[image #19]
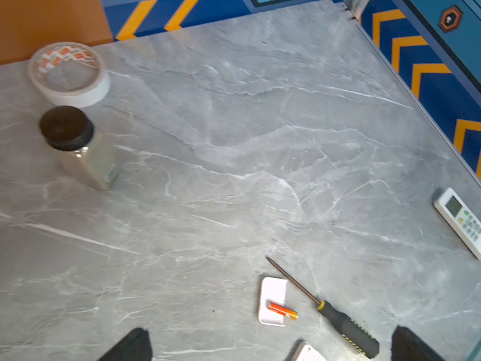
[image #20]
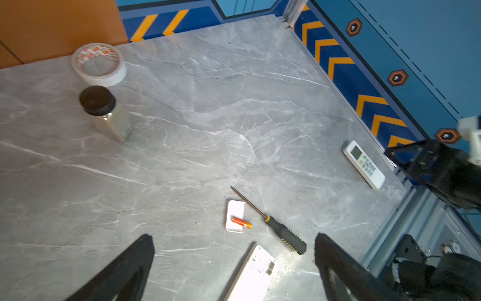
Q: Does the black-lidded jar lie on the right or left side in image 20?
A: left
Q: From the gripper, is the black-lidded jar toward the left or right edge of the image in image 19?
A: left
